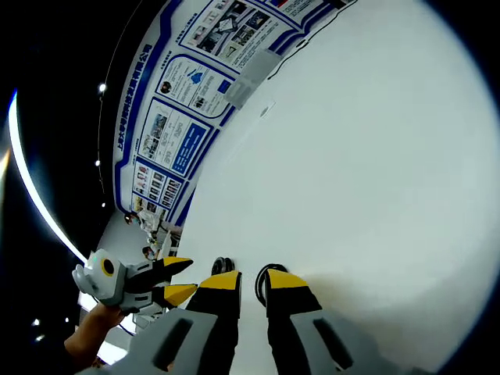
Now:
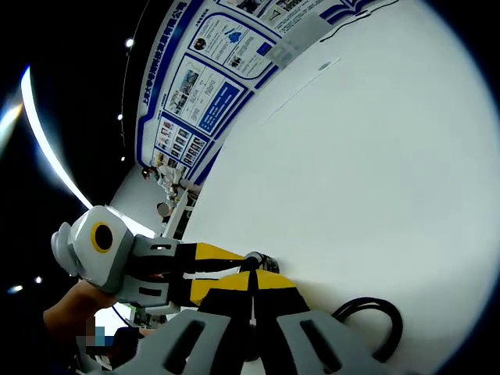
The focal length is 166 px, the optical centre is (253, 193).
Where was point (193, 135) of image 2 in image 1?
[168, 178]
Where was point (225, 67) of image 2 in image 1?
[190, 108]
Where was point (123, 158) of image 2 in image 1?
[103, 205]
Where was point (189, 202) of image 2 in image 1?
[173, 243]
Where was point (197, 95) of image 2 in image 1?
[167, 138]
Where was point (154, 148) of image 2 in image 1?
[132, 193]
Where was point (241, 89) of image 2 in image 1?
[207, 128]
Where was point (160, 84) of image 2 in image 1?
[132, 128]
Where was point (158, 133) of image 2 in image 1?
[135, 178]
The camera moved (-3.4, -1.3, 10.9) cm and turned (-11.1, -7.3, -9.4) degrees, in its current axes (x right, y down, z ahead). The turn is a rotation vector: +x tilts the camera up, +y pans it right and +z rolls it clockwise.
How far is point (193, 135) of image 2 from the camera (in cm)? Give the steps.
Match in image 1: (168, 178)
Lens distortion: too large to triangulate
Depth by eye ≈ 272.6 cm
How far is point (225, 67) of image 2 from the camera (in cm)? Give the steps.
Match in image 1: (190, 108)
Lens distortion: too large to triangulate
Depth by eye ≈ 164.7 cm
